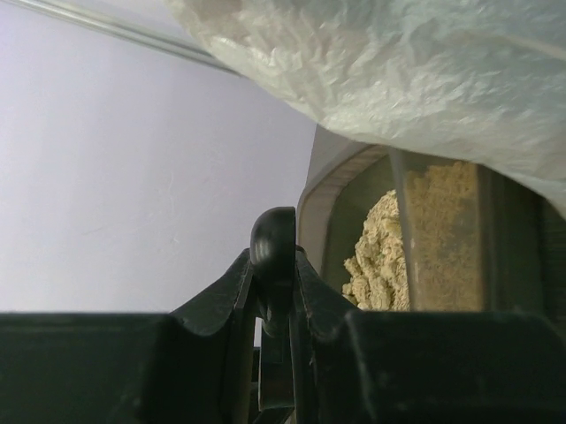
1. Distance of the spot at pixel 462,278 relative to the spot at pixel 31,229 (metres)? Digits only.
0.785
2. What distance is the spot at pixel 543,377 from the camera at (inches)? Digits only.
1.2
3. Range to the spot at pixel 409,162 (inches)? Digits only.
8.7
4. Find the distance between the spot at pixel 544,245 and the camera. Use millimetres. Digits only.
232
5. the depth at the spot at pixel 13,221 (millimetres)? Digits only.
689
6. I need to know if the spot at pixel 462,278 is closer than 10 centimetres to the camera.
no
